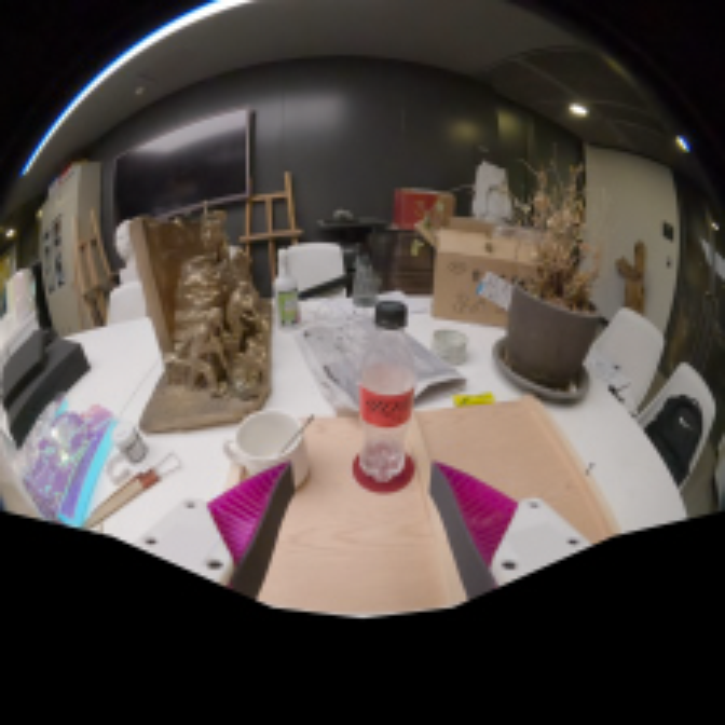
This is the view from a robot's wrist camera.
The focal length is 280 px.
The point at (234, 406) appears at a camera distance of 45 centimetres.
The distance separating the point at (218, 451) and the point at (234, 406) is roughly 9 centimetres.
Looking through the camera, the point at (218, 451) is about 40 centimetres away.
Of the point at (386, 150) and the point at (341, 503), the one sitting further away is the point at (386, 150).
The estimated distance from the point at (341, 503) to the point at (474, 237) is 79 centimetres.
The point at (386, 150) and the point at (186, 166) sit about 170 centimetres from each other.
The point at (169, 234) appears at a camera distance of 47 centimetres.
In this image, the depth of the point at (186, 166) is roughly 153 centimetres.
